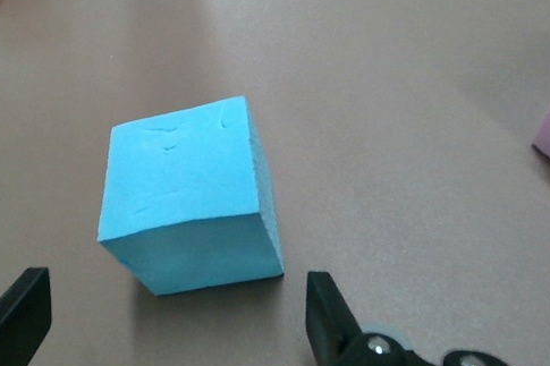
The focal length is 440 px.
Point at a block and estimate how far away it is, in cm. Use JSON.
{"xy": [187, 221], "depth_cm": 15.7}
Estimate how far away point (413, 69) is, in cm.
24.9
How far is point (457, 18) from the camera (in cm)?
26.5
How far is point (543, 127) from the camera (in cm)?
19.3
